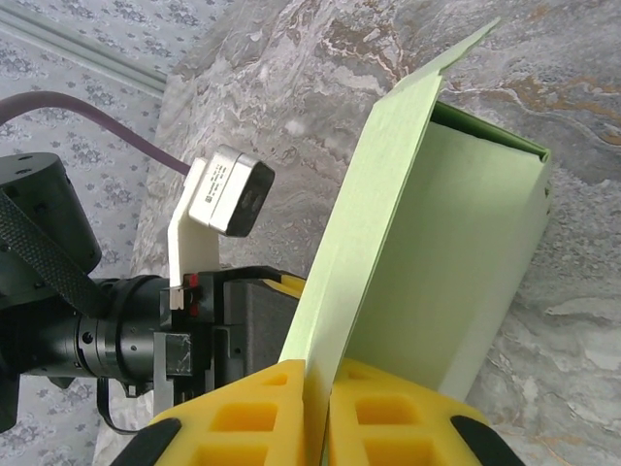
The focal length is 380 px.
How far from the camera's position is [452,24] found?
22.7 cm

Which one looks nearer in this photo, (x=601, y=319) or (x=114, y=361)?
(x=601, y=319)

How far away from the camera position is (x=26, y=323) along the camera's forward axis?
200 mm

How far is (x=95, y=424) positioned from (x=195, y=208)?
2.142 feet

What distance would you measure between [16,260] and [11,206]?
0.099 feet

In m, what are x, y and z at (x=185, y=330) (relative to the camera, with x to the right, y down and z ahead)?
(-0.055, 0.043, 0.166)

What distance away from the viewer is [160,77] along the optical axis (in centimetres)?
75.1

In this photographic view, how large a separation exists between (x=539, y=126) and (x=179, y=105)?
571 millimetres

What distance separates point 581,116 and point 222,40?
19.19 inches

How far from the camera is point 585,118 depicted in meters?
0.162

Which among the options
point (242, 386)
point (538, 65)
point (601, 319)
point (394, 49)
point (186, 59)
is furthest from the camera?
point (186, 59)

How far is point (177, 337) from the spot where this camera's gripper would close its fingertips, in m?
0.091

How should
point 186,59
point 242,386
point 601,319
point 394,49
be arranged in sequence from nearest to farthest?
1. point 242,386
2. point 601,319
3. point 394,49
4. point 186,59

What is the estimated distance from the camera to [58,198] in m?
0.180

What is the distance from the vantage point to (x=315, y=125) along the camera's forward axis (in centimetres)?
31.4

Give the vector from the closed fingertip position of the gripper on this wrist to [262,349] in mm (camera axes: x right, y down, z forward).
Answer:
(-23, 17, 77)

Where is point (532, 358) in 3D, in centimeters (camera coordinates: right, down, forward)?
(9.3, 5.3, 15.9)

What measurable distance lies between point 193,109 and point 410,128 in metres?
0.547

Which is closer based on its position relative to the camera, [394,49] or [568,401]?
[568,401]

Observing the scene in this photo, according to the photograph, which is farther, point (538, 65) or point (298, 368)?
point (538, 65)

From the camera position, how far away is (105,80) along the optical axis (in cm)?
70.9

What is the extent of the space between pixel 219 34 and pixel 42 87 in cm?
34.5

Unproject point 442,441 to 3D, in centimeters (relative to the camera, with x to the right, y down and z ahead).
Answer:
(2.0, 3.2, 5.8)

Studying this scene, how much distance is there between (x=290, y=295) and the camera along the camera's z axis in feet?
0.570

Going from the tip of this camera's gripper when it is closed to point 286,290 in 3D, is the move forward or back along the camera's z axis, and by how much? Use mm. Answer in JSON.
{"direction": "forward", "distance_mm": 90}

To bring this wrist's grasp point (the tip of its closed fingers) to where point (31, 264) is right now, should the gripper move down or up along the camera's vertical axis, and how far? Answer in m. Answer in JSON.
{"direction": "up", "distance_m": 0.022}

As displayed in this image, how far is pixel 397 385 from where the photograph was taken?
7.5cm
